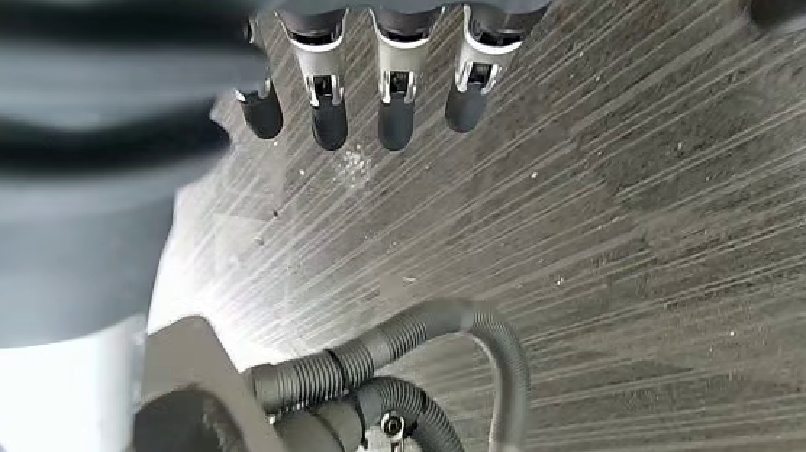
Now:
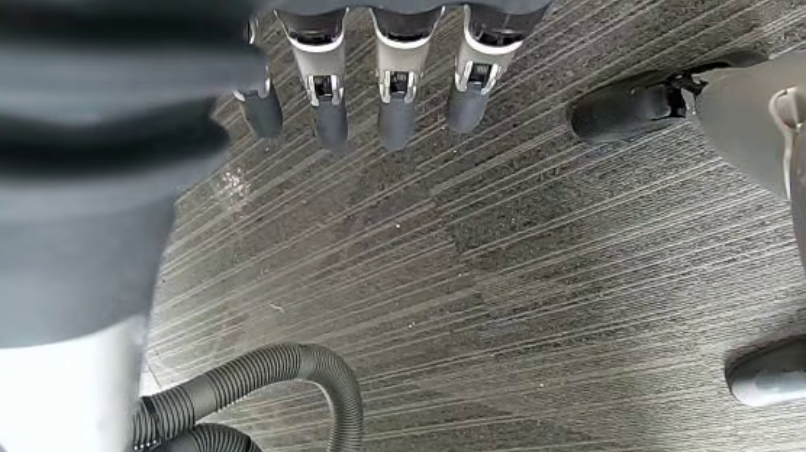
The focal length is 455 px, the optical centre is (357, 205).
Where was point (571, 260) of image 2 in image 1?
[762, 181]
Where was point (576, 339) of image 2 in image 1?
[774, 275]
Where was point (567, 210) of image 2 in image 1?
[751, 122]
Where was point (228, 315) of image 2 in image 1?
[361, 291]
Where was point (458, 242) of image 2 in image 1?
[611, 182]
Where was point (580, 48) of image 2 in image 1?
out of view
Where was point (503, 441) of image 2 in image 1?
[686, 401]
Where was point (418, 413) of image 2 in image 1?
[576, 377]
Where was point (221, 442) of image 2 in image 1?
[399, 393]
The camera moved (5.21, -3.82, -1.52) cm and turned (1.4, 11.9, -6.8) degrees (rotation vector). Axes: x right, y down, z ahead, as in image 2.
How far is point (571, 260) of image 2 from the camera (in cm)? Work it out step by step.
In image 1: (762, 181)
Lens distortion: small
Without the rotation = (762, 181) rotated by (-1.4, -11.9, 6.8) degrees = (617, 231)
Disparity in x = 617 - 571 = 46 px
Pixels from centre = 617 - 357 = 260 px
Depth = (focal length * move right - pixels from centre * move ahead) / disparity = (455 * 5.21 - 260 * (-1.52)) / 46 = (2370.55 - (-395.2)) / 46 = 2765.75 / 46 = 60.1 cm
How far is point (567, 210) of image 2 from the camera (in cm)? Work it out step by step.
In image 1: (751, 122)
Lens distortion: small
Without the rotation = (751, 122) rotated by (-1.4, -11.9, 6.8) degrees = (614, 179)
Disparity in x = 614 - 567 = 47 px
Pixels from centre = 614 - 357 = 257 px
Depth = (focal length * move right - pixels from centre * move ahead) / disparity = (455 * 5.21 - 257 * (-1.52)) / 47 = (2370.55 - (-390.64)) / 47 = 2761.19 / 47 = 58.7 cm
